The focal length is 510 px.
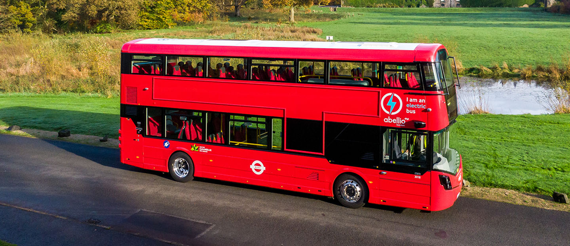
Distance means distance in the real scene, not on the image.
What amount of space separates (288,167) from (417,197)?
3.26m

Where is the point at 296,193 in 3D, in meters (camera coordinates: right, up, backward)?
(0.30, -1.88, -13.59)

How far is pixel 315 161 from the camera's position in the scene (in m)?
12.5

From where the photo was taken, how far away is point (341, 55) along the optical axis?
39.3 feet

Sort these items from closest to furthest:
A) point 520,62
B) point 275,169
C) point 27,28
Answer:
point 275,169 → point 520,62 → point 27,28

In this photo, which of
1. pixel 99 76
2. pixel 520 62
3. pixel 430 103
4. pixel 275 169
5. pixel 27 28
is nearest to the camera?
pixel 430 103

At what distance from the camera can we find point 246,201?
12.8 m

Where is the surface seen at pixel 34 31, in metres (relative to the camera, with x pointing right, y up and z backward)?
(-33.68, 12.31, -68.12)

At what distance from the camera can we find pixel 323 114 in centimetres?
1218

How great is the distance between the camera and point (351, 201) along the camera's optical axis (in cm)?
1224

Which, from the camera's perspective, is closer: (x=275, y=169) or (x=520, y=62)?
(x=275, y=169)

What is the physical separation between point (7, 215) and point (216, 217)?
15.5 ft

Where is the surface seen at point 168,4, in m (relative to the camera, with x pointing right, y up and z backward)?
(-16.79, 17.08, -73.06)

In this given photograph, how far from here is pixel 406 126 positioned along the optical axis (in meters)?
11.2

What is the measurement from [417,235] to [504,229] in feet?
6.46

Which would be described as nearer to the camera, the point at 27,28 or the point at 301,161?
the point at 301,161

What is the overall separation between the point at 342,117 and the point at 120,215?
5.60 m

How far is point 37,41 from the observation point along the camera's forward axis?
141ft

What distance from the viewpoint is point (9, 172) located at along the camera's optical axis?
15203 millimetres

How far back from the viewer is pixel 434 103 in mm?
10945

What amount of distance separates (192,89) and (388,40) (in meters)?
48.0

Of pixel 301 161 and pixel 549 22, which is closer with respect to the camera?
pixel 301 161

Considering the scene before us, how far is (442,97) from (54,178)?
10.9 metres
